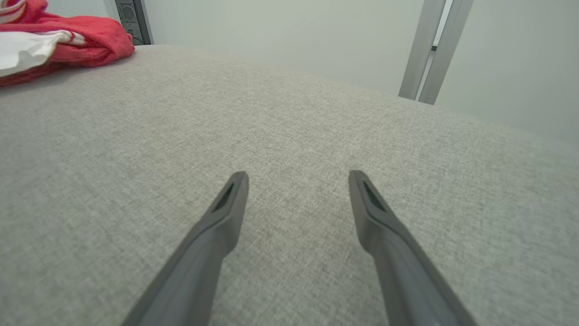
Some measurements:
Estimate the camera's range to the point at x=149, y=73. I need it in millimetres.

About 267 millimetres from the camera.

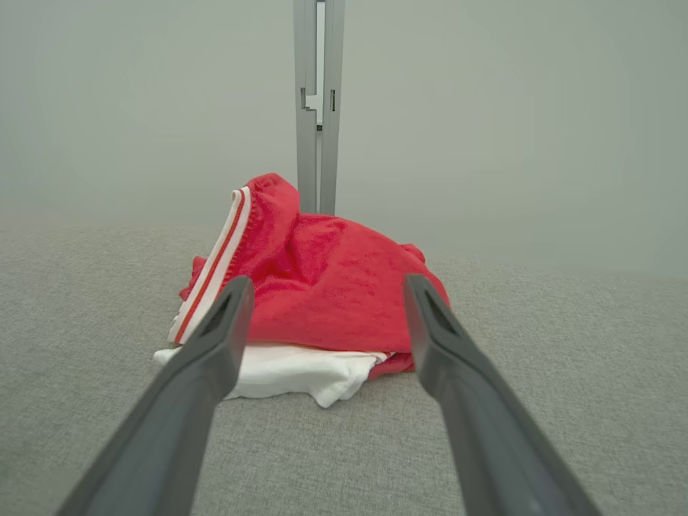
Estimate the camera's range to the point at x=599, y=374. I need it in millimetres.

About 274 millimetres from the camera.

